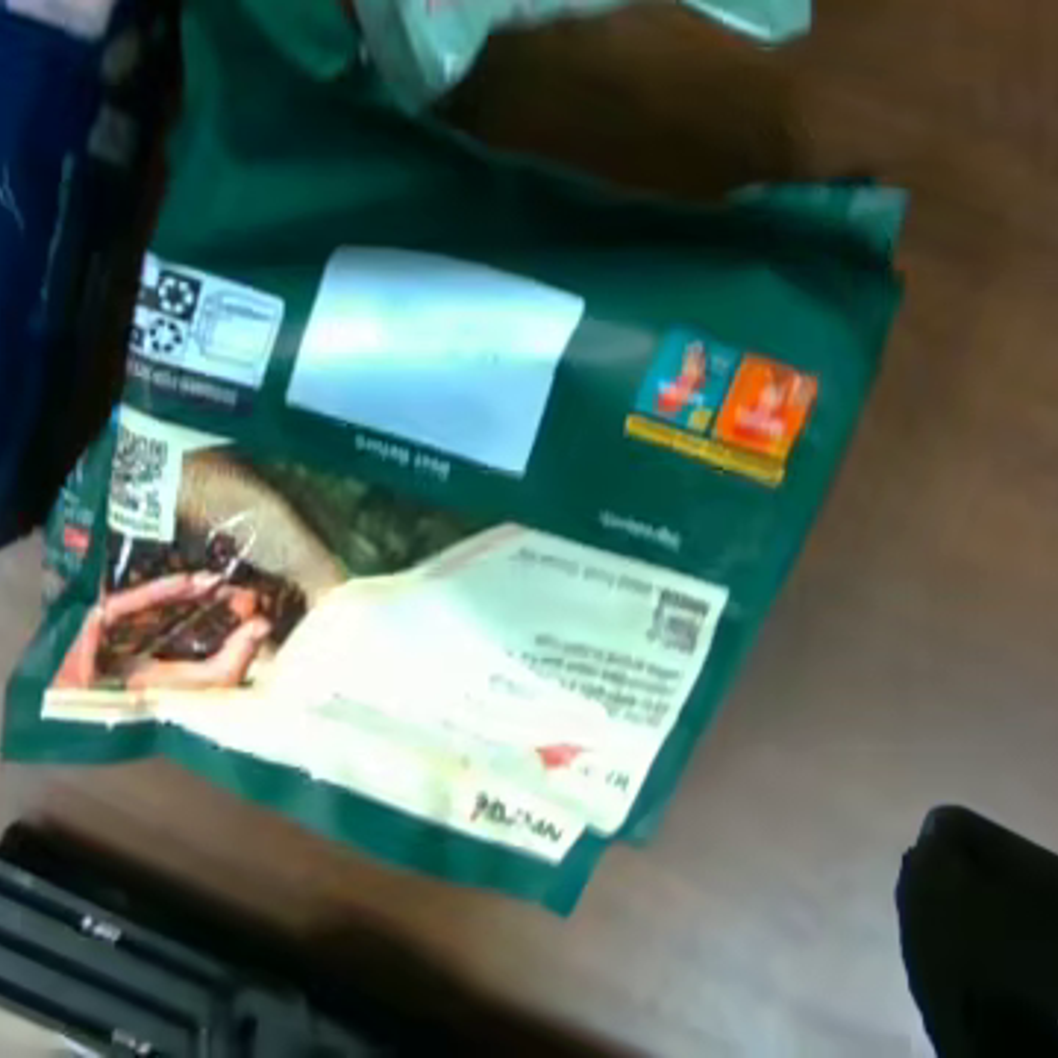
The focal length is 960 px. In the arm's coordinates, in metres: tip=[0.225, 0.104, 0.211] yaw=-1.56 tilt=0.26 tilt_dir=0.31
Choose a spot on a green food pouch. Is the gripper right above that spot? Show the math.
Green food pouch: at (451, 486)
Going straight down, the gripper lands at: (486, 549)
Error right in the picture ≈ -0.009 m
Error up in the picture ≈ 0.015 m
Picture right, in the arm's axes = (cos(yaw), sin(yaw)) = (cos(-1.56), sin(-1.56)) = (0.011, -1.000)
Picture up, in the arm's axes = (-sin(yaw), cos(yaw)) = (1.000, 0.011)
Move = error right × picture right + error up × picture up = -0.009 × (0.011, -1.000) + 0.015 × (1.000, 0.011) = (0.015, 0.009) m
Target = tip + move = (0.225, 0.104) + (0.015, 0.009) = (0.240, 0.113) m
Distance to move = √(0.015² + 0.009²) = 0.017 m
Lined up (within 0.02 m)? 0.017 < 0.02, so yes
